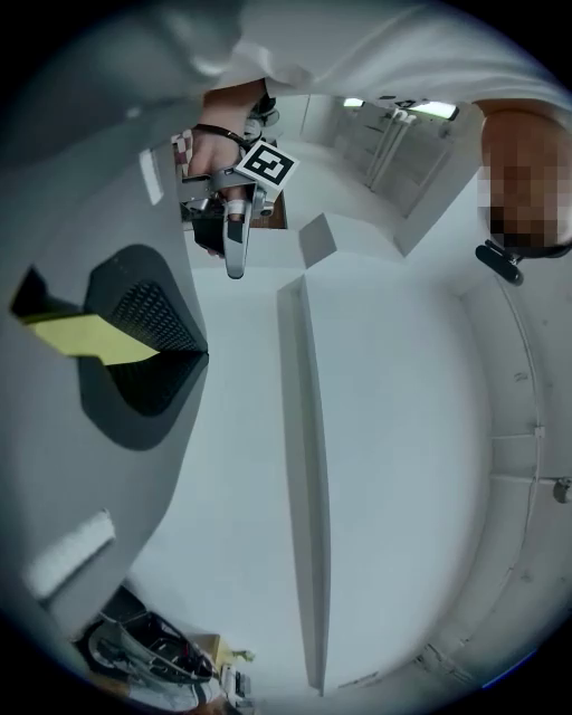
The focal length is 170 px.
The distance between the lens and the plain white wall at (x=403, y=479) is 24.4 inches.
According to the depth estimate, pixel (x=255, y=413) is 30.6 inches from the camera.
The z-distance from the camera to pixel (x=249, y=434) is 29.3 inches.
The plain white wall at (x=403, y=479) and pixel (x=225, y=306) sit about 52.9 inches from each other.
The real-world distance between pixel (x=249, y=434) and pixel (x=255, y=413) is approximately 3.9 inches.
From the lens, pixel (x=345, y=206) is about 54.2 inches away.
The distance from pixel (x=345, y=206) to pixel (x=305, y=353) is 67.6 inches.
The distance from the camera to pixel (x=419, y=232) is 27.9 inches.
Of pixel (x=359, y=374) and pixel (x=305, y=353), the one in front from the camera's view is pixel (x=359, y=374).
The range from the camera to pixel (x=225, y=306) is 36.9 inches.
